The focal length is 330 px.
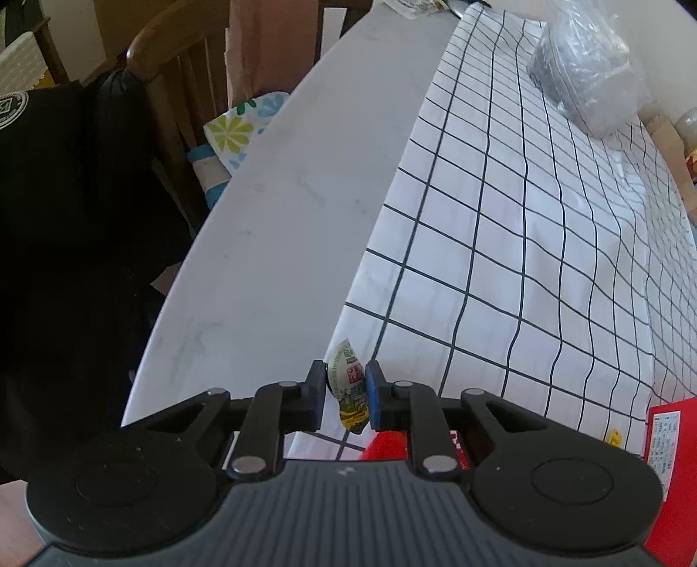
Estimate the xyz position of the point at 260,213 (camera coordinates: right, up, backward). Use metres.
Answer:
(-0.056, 0.051, -0.206)

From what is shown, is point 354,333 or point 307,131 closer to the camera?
point 354,333

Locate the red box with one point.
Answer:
[671,458]

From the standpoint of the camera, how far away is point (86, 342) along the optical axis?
12.13 inches

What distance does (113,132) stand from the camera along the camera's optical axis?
29.3 centimetres

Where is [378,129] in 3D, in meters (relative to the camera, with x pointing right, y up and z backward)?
(0.029, 0.137, -0.254)

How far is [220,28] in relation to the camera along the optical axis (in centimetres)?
34.2

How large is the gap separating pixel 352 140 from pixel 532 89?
36.6 centimetres

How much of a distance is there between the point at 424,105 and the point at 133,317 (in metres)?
0.451

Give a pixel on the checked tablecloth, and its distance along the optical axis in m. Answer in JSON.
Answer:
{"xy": [501, 218], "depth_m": 0.249}

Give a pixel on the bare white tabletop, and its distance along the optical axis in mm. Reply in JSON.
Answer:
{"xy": [270, 240], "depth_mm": 201}

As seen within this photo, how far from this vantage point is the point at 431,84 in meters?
0.296

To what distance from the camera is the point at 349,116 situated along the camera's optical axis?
25.3cm

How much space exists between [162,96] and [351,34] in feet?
0.840

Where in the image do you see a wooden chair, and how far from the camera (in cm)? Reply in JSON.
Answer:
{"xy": [174, 66], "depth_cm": 31.9}

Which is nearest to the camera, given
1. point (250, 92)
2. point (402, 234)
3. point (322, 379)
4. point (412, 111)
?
point (322, 379)

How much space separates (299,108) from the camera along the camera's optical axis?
246mm

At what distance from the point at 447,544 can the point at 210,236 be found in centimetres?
20.0

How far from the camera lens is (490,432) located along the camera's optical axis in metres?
0.069

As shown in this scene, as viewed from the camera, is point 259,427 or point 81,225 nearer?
point 259,427

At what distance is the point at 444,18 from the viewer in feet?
1.305
